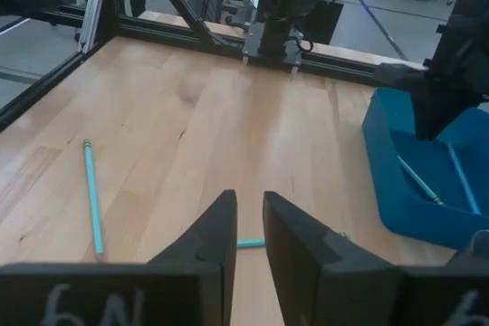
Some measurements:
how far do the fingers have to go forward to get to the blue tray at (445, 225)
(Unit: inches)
7.0 inches.
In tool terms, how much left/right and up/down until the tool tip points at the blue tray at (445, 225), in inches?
9.2 inches to the right, 4.9 inches down.
